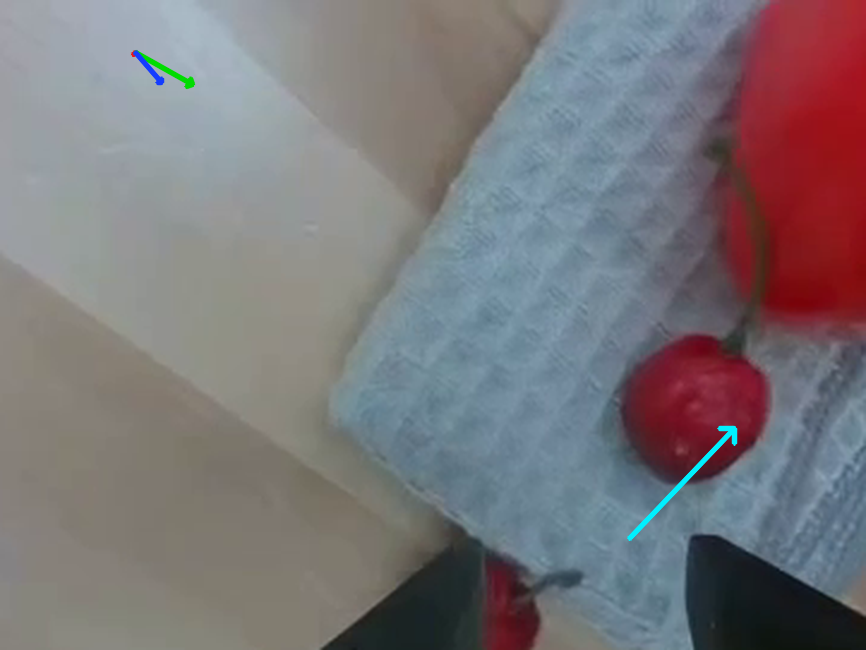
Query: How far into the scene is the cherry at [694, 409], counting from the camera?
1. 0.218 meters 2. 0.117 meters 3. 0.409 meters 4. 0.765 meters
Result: 2.
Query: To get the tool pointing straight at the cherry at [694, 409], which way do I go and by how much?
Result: Right: 0.017 meters, up: 0.018 meters.
